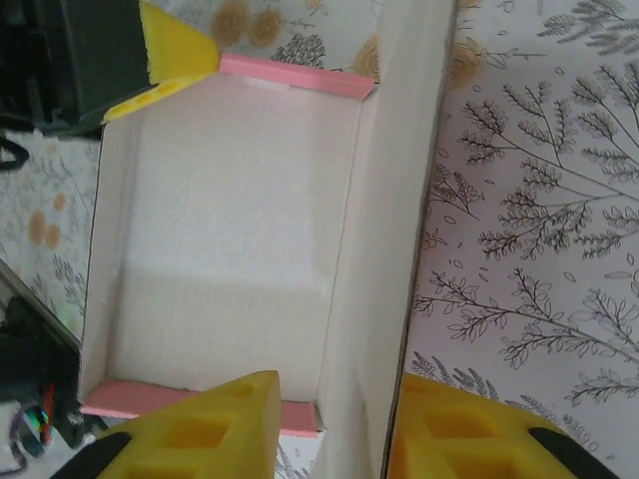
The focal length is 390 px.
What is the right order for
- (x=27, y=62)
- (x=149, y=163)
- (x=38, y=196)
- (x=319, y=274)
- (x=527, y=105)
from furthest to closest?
(x=38, y=196), (x=319, y=274), (x=149, y=163), (x=527, y=105), (x=27, y=62)

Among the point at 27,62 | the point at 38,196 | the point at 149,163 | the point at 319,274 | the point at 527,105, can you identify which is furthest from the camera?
the point at 38,196

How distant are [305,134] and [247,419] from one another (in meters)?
0.188

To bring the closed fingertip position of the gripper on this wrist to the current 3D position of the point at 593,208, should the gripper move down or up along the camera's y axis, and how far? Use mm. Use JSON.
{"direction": "up", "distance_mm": 50}

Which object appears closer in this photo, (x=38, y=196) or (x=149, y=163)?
(x=149, y=163)

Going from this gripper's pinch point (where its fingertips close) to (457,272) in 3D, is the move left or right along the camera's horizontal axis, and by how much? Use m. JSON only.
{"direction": "right", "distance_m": 0.069}

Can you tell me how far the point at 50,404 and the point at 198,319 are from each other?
272 mm

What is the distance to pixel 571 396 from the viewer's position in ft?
0.571

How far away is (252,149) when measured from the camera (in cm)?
22.9

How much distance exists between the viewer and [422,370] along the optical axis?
20.9 centimetres

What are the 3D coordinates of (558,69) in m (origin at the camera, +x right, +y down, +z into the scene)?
(0.114, -0.082, 0.186)

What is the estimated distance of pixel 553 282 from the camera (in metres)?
0.181

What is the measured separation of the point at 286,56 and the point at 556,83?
172 mm

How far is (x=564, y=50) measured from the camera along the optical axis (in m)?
0.185

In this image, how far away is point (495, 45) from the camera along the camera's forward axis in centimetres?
20.1

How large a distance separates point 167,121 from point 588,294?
0.228 m

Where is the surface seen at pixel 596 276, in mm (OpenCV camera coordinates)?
(123, 17, 172)

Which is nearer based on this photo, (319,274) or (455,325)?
(455,325)

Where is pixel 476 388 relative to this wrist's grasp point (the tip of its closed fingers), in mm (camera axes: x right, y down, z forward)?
(76, 40, 101)

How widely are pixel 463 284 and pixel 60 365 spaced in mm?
393

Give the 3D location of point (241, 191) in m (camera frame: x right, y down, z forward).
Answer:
(-0.049, -0.029, 0.233)

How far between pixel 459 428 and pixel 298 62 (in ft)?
0.833

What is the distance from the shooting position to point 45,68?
168mm

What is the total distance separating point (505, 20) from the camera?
200 millimetres

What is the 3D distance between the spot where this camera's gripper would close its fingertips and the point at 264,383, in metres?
0.018

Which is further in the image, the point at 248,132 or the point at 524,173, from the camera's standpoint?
the point at 248,132

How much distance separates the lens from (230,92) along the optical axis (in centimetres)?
21.6
